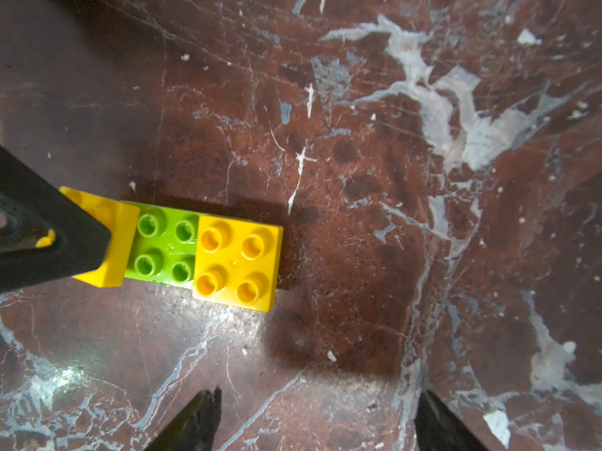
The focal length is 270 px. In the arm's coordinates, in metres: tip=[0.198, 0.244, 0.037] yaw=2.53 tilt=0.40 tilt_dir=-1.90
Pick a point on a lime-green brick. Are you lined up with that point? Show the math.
Lime-green brick: at (166, 249)
Spot straight below the gripper: (324, 356)
Offset right in the picture ≈ -0.064 m
Offset up in the picture ≈ 0.047 m
Picture right, in the arm's axes = (cos(yaw), sin(yaw)) = (cos(2.53), sin(2.53)) = (-0.819, 0.574)
Picture up, in the arm's axes = (-sin(yaw), cos(yaw)) = (-0.574, -0.819)
Move = offset right × picture right + offset up × picture up = -0.064 × (-0.819, 0.574) + 0.047 × (-0.574, -0.819) = (0.025, -0.075) m
Goal = tip + move = (0.198, 0.244) + (0.025, -0.075) = (0.223, 0.169) m
Distance to move = √(0.025² + (-0.075)²) = 0.079 m
Lined up (within 0.02 m)? 0.079 ≥ 0.02, so no
